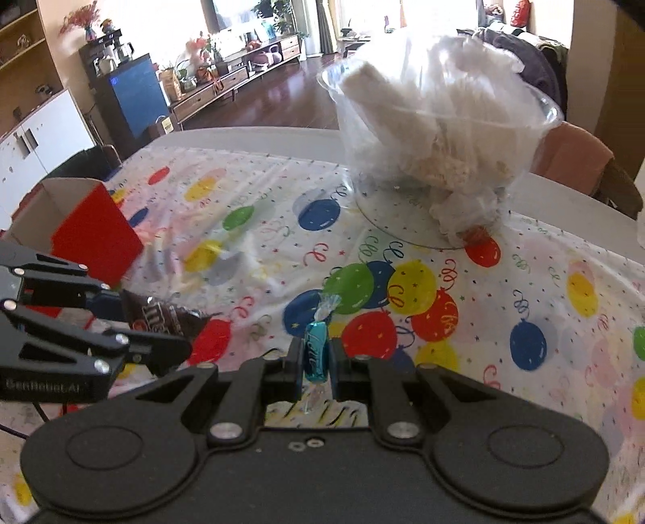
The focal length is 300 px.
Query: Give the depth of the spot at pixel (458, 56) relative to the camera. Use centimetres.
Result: 16.4
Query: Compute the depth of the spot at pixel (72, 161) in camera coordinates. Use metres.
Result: 0.566
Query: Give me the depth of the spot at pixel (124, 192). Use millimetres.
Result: 438
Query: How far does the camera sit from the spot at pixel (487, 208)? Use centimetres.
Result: 22.8
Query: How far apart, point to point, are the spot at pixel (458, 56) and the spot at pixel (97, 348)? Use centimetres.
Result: 29.1
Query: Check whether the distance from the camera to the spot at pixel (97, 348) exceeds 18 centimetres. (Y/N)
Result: N
